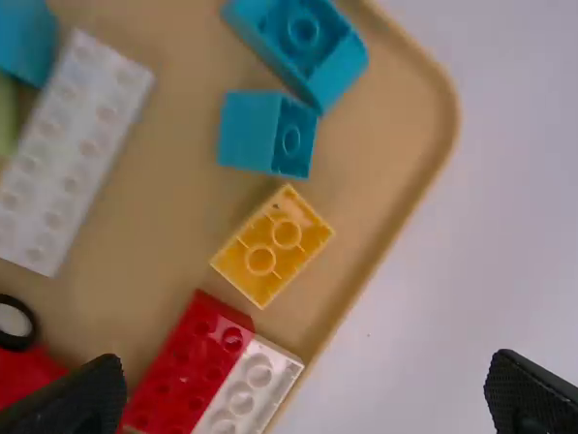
Q: Ignoring left-right and up-down, how far ahead of the fingers along the tool axis is the yellow block seen at column 285, row 234?
A. 81mm
B. 41mm
C. 58mm
A: A. 81mm
Q: Does the extended centerline of the gripper come within 20mm of the blue block seen at column 268, row 130?
A. No
B. Yes
A: A. No
Q: What's the approach distance from the fingertips to the blue block seen at column 268, row 130?
A. 313mm
B. 163mm
C. 85mm
D. 44mm
A: C. 85mm
Q: What's the left-right separation from the fingertips to the yellow block seen at column 285, row 234?
A: left by 10mm
